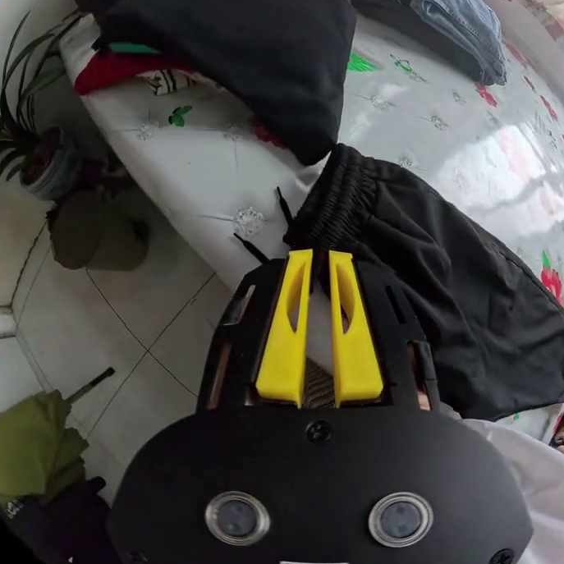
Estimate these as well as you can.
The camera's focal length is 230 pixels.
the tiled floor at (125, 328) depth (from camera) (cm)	73.7
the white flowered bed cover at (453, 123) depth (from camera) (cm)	21.9
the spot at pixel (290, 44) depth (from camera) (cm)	14.2
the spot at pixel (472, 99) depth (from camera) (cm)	22.8
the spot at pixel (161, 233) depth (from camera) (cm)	76.8
